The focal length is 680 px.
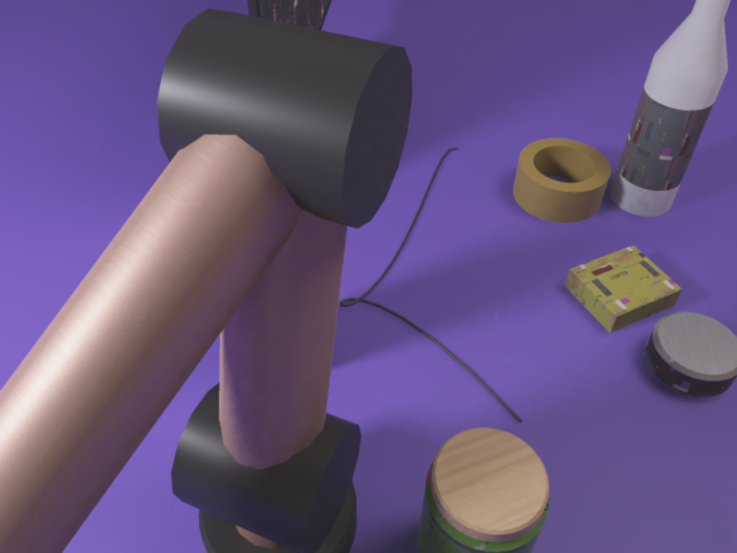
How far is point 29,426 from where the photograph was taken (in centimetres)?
32.0

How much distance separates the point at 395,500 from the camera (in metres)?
0.580

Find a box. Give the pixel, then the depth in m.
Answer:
(622, 288), 0.719 m

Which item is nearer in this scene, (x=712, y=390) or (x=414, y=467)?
(x=414, y=467)

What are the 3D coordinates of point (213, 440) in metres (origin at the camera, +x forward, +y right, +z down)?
(0.462, -0.105, 0.111)

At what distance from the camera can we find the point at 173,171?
340 mm

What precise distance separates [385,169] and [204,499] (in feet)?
0.852

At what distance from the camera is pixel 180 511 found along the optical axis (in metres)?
0.572

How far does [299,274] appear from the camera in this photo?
37.7 centimetres

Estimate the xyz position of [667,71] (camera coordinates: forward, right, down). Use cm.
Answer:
(72.3, 31.6, -21.7)

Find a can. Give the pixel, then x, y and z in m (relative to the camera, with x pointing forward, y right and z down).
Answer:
(693, 354), at (0.648, 0.308, 0.074)

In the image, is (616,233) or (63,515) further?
(616,233)

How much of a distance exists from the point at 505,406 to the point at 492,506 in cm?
21.2

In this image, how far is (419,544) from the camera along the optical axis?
1.702ft

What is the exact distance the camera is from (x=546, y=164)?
0.884 metres

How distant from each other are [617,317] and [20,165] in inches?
30.38

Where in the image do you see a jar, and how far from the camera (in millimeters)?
[484, 496], 444 millimeters

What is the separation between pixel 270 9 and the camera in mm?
690

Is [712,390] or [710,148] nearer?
[712,390]

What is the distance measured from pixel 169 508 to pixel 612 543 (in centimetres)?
36.6
